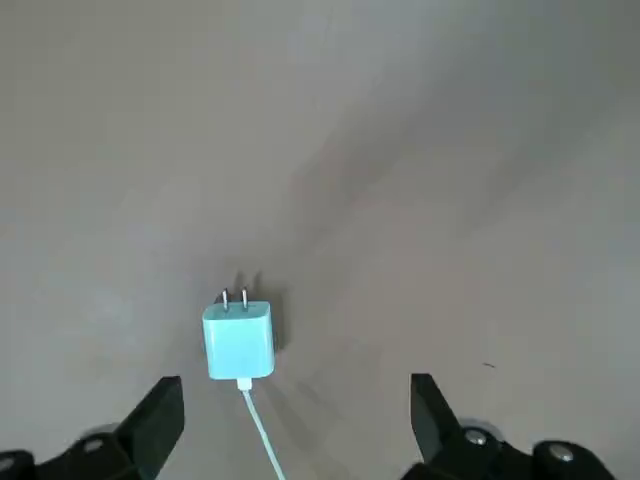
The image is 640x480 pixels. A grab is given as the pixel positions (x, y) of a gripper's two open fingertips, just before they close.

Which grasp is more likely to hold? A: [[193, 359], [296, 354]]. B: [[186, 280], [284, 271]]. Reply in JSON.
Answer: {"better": "A", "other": "misses"}

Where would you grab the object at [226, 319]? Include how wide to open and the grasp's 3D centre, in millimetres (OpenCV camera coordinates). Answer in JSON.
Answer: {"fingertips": [[194, 329], [289, 322]], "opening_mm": 65, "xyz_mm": [-54, 58, 265]}

